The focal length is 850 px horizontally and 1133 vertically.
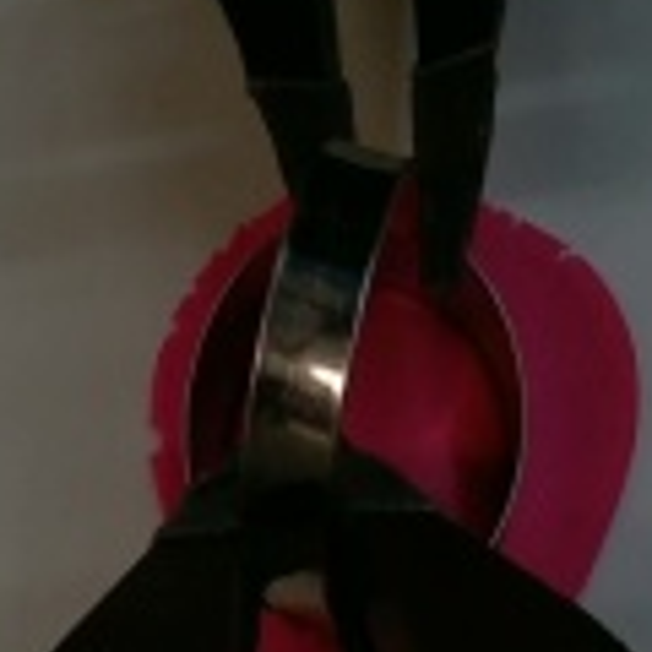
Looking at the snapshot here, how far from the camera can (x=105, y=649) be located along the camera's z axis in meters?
0.090

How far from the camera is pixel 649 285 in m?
0.148

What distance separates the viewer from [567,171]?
0.153 m

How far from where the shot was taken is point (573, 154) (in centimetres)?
15.3

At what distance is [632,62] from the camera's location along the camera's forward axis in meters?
0.155
